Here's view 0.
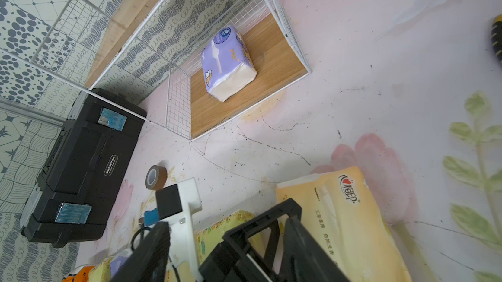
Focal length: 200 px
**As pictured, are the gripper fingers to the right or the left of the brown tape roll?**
Right.

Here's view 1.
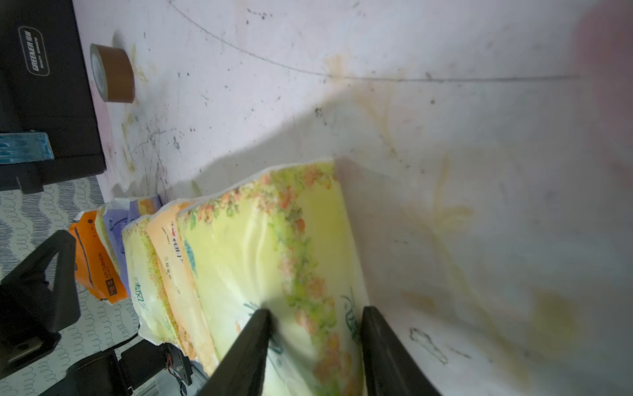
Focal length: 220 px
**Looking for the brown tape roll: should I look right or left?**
Left.

